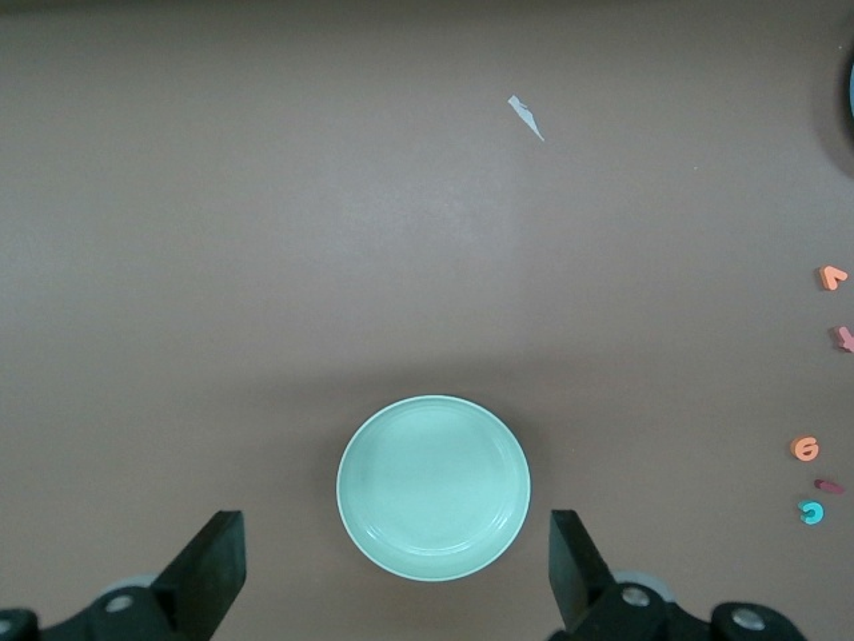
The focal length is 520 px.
The gap between the jaw tips and the plate near <434, 480> is about 15 inches.
